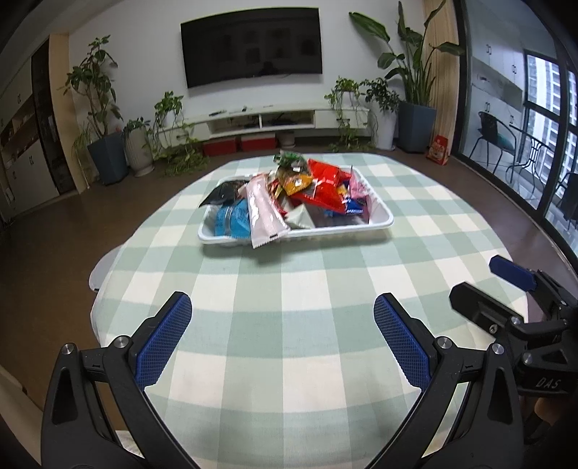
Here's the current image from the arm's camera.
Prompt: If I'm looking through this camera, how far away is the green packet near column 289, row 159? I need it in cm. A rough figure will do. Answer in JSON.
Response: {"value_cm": 36}

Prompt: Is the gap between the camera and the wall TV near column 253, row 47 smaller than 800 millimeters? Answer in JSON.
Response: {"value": false}

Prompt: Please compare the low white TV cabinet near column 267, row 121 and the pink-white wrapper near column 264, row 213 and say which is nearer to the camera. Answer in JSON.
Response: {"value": "pink-white wrapper"}

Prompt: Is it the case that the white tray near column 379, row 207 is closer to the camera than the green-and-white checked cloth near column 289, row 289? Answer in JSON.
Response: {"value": false}

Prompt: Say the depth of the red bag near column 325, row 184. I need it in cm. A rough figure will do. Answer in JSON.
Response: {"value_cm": 33}

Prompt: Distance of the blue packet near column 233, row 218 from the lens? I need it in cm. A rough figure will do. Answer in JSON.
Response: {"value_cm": 30}

